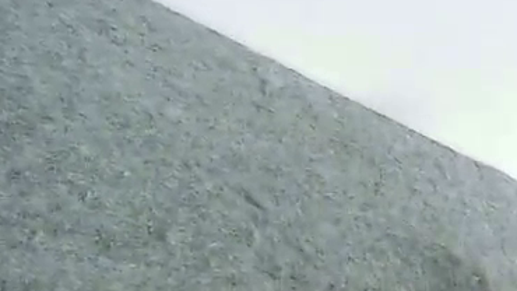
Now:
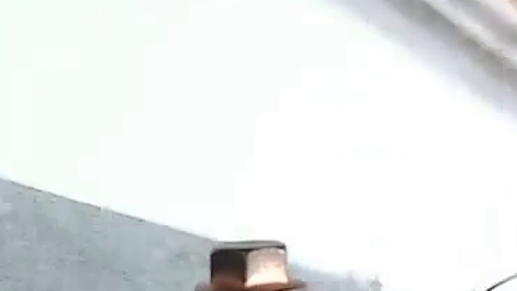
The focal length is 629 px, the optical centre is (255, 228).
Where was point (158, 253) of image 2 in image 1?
[398, 150]
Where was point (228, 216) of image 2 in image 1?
[467, 127]
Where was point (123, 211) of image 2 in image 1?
[369, 106]
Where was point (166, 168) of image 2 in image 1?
[419, 69]
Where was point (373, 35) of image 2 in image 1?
out of view
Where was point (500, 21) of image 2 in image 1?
out of view
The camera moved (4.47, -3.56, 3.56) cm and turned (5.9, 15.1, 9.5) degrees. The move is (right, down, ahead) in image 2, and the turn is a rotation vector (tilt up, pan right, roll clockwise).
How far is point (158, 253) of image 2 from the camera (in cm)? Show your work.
In image 1: (398, 150)
Lens distortion: small
Without the rotation = (398, 150) rotated by (-5.9, -15.1, -9.5) degrees = (221, 208)
Parallax in x = 221 - 158 = 63 px
Pixels from centre = 221 - 255 = -34 px
Depth = (focal length · move right - pixels from centre · move ahead) / parallax = (629 · 4.47 - (-34) · 3.56) / 63 = (2811.63 - (-121.04)) / 63 = 2932.67 / 63 = 46.6 cm
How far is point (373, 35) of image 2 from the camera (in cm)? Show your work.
In image 1: out of view, so can't triangulate
Depth ≈ 50.0 cm
